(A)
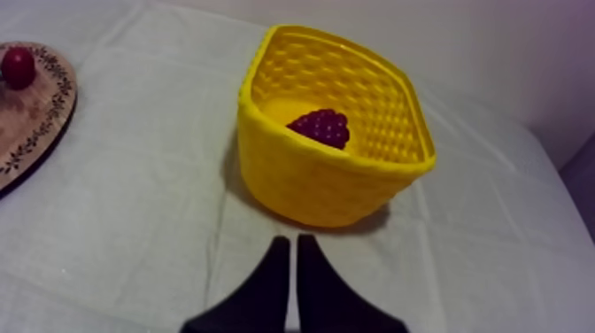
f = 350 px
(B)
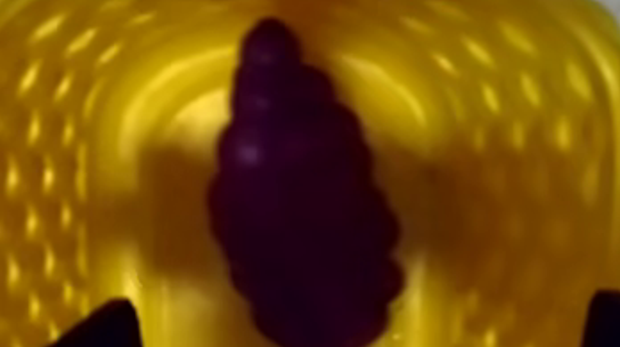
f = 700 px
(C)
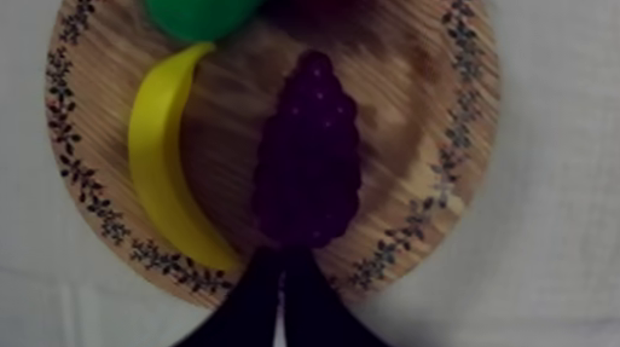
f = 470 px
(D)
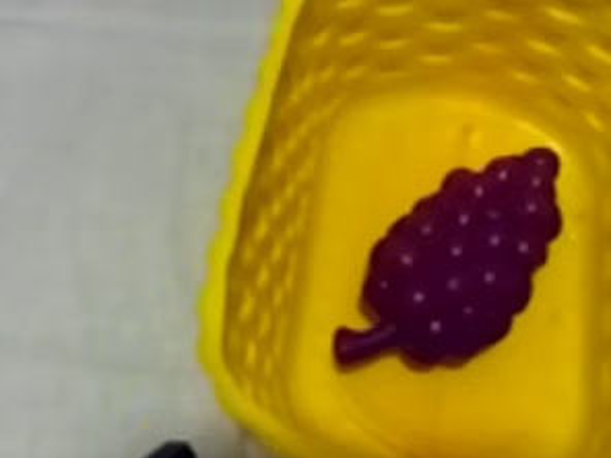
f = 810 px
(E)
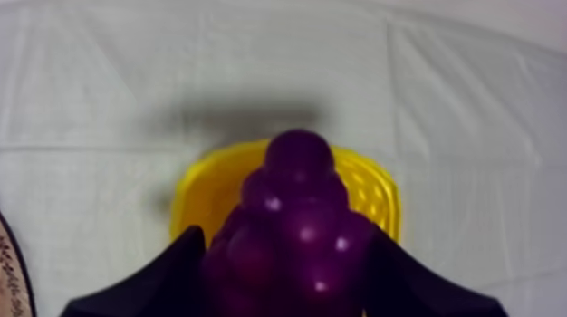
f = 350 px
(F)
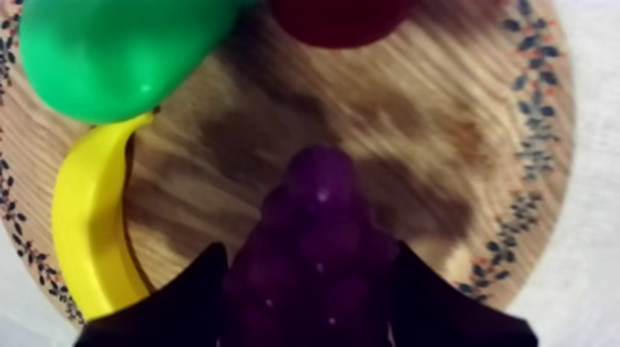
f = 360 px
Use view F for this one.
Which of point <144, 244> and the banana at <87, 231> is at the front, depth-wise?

the banana at <87, 231>

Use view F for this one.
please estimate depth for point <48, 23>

~7.1 cm

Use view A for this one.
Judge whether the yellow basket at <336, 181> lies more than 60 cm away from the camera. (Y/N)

N

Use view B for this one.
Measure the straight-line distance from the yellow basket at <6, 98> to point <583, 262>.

~16.4 cm

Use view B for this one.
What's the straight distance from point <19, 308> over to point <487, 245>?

~15.4 cm

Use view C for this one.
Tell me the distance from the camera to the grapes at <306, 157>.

~25.9 cm

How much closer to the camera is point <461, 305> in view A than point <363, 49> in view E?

7.1 cm

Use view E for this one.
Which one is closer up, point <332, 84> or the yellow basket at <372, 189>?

the yellow basket at <372, 189>

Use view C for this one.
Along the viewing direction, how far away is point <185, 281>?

~31.2 cm

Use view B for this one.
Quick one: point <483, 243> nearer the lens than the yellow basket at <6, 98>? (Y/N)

N

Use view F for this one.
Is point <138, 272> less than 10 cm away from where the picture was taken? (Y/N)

N

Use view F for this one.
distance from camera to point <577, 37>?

~12.2 cm

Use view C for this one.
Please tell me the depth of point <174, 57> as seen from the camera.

~27.5 cm

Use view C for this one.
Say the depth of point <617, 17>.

~27.6 cm

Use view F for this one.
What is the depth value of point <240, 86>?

~13.4 cm

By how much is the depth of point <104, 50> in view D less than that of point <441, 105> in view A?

21.7 cm

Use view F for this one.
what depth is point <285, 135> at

~14.1 cm

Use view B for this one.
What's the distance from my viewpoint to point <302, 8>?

~21.6 cm

